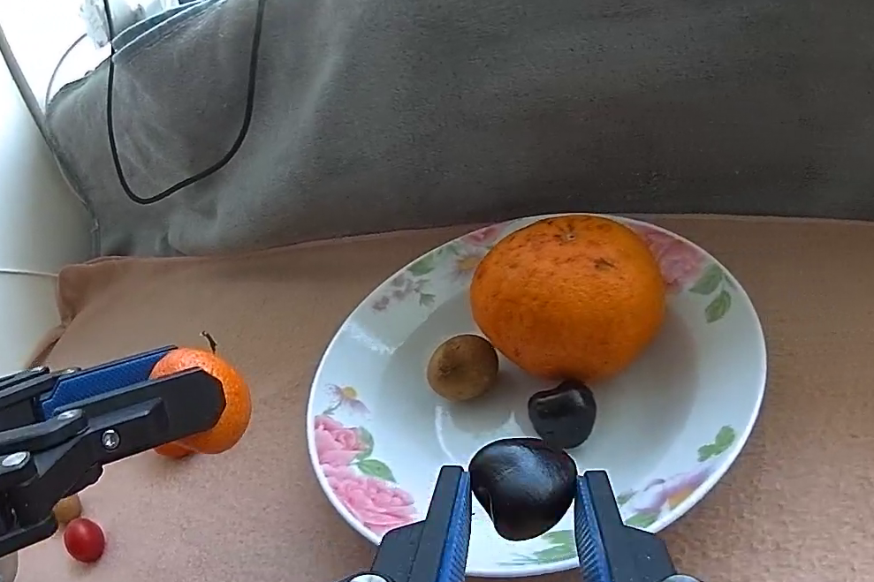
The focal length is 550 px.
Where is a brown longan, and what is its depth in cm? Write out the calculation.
Location: (462, 366)
Edges: (427, 368), (498, 368)
Apparent span = 498 - 427 = 71 px
Actual span ≈ 2.9 cm
Distance from the camera = focal length · actual span / apparent span = 550 · 2.9 / 71 = 22.5 cm
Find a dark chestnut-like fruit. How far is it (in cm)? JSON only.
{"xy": [524, 488], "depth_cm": 11.4}
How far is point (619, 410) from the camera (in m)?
0.203
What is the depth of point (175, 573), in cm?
20.3
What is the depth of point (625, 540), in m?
0.093
